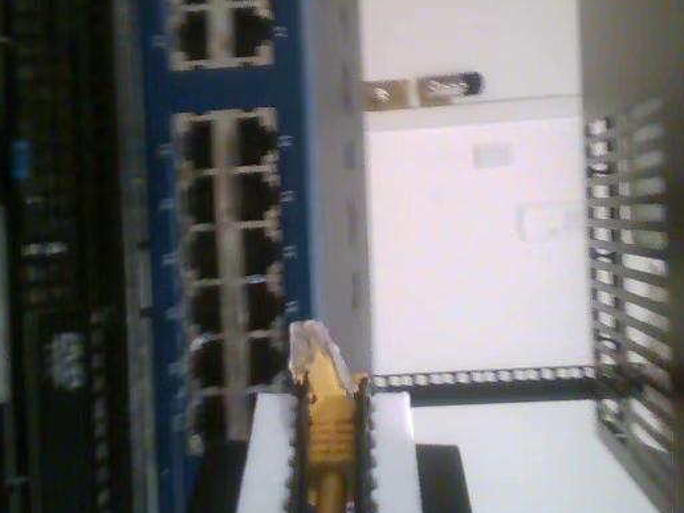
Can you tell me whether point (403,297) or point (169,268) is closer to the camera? point (169,268)
